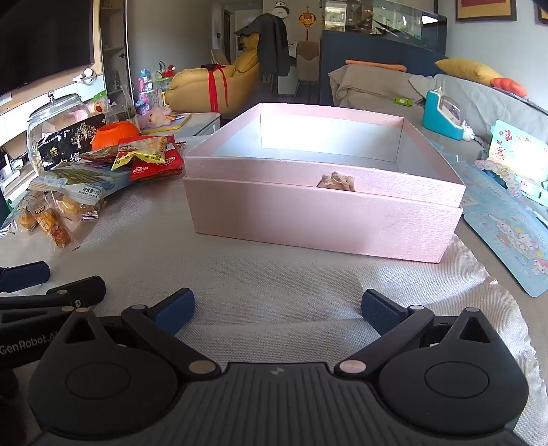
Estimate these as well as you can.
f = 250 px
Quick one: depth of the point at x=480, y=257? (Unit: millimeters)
Roughly 299 millimeters.

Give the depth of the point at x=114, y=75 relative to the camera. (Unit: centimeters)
184.6 centimeters from the camera.

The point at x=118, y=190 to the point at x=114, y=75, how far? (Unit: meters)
Straight line: 2.660 meters.

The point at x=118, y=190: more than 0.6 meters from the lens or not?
no

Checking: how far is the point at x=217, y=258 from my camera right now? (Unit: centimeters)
Around 18.0 centimeters.

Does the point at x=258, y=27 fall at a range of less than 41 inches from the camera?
no

